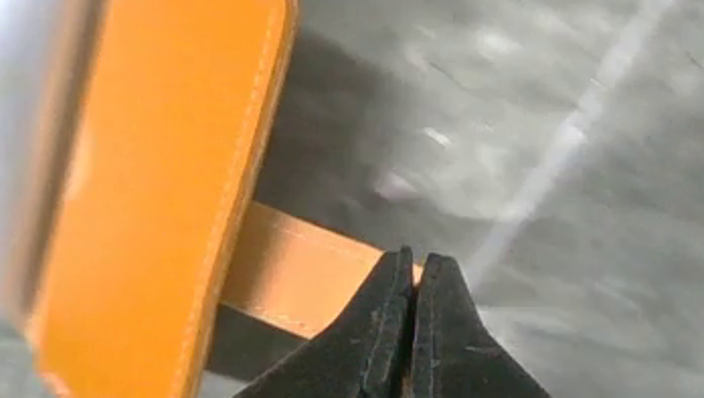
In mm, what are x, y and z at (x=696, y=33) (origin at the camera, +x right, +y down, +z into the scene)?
(68, -33, 165)

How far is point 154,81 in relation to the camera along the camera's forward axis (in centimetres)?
18.0

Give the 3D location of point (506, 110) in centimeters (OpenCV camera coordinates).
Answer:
(3.3, -1.9, 18.2)

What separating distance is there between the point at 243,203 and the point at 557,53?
7.0cm

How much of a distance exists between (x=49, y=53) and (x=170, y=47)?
1.62 inches

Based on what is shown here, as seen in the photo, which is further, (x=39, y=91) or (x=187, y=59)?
(x=39, y=91)

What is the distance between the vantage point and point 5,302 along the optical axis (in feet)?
0.701

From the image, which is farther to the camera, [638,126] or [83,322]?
[83,322]

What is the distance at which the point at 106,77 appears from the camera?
7.63 inches

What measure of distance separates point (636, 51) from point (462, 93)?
0.122 ft

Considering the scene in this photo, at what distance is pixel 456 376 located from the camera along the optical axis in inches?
3.58

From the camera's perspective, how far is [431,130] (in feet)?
0.619

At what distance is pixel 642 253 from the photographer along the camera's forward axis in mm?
174

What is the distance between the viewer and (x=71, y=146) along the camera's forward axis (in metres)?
0.203

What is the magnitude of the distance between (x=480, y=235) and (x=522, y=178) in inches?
0.61

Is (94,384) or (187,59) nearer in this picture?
(187,59)

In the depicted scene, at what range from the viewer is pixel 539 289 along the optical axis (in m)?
0.183

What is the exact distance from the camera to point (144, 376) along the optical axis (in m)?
0.182

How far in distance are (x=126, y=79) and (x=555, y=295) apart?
0.329 ft

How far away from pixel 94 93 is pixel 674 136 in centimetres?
12.4

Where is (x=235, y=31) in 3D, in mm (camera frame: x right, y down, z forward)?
(-21, -31, 162)
